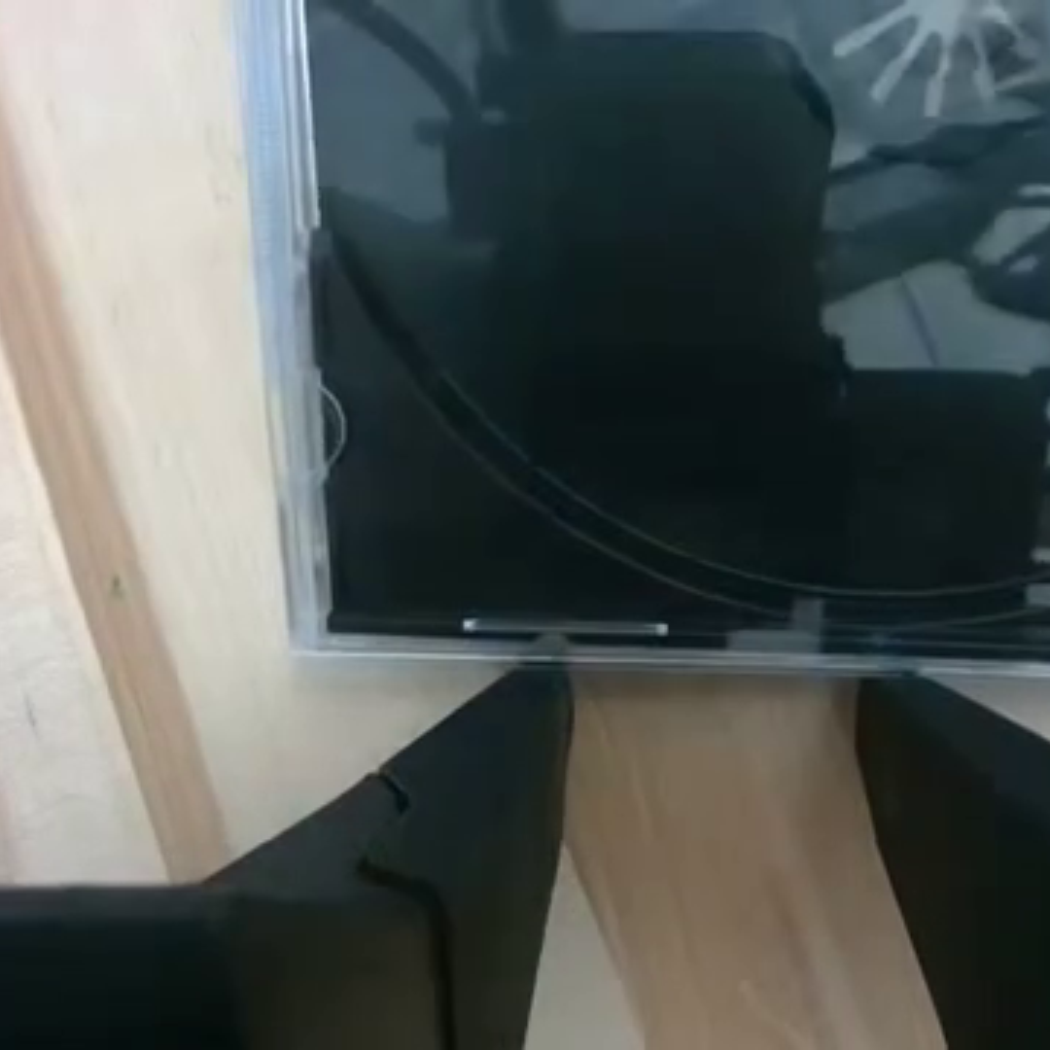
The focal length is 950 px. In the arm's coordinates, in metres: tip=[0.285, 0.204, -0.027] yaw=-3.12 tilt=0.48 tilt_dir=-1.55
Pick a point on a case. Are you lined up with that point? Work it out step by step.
Case: at (928, 333)
Where the gripper would land: (717, 692)
Offset right in the image ≈ 0.020 m
Offset up in the image ≈ 0.037 m
Image right, in the arm's axes = (cos(yaw), sin(yaw)) = (cos(-3.12), sin(-3.12)) = (-1.000, -0.022)
Image up, in the arm's axes = (-sin(yaw), cos(yaw)) = (0.022, -1.000)
Move = offset right · image right + offset up · image up = 0.020 · (-1.000, -0.022) + 0.037 · (0.022, -1.000) = (-0.019, -0.037) m
Target = tip + move = (0.285, 0.204) + (-0.019, -0.037) = (0.266, 0.167) m
Length of the move = √((-0.019)² + (-0.037)²) = 0.042 m
Lined up (within 0.02 m)? 0.042 ≥ 0.02, so no
